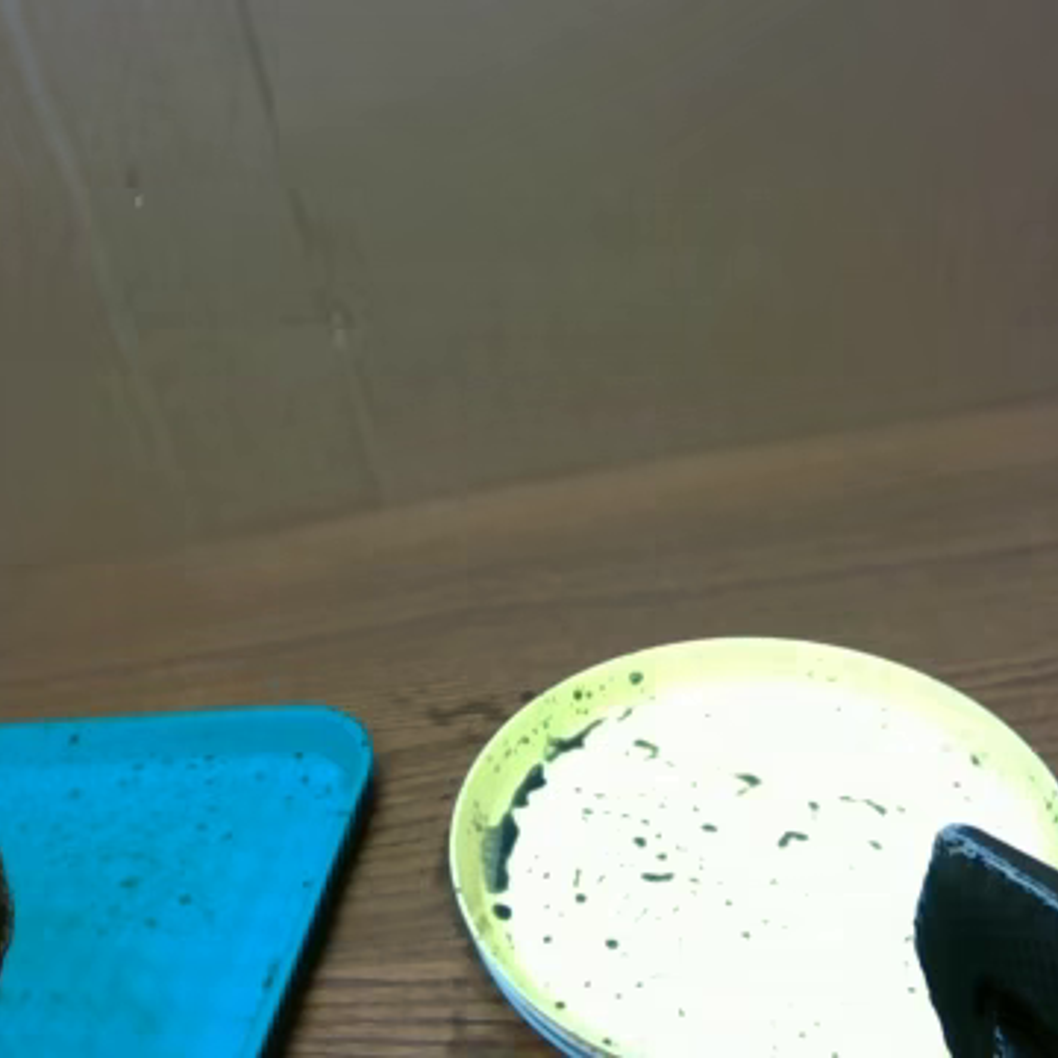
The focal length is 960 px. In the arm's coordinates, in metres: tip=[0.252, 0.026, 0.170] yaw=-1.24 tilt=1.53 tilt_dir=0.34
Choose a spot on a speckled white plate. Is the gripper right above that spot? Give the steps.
Speckled white plate: pixel (712, 794)
Going straight down, the gripper lands: below the picture
Offset right in the picture: about 0.049 m
Offset up in the picture: about 0.182 m
Picture right, in the arm's axes = (cos(yaw), sin(yaw)) = (cos(-1.24), sin(-1.24)) = (0.325, -0.946)
Picture up, in the arm's axes = (-sin(yaw), cos(yaw)) = (0.946, 0.325)
Move = offset right * picture right + offset up * picture up = 0.049 * (0.325, -0.946) + 0.182 * (0.946, 0.325) = (0.188, 0.013) m
Goal = tip + move = (0.252, 0.026) + (0.188, 0.013) = (0.440, 0.039) m
Distance to move = sqrt(0.188^2 + 0.013^2) = 0.188 m
Lined up (within 0.02 m)? 0.188 >= 0.02, so no
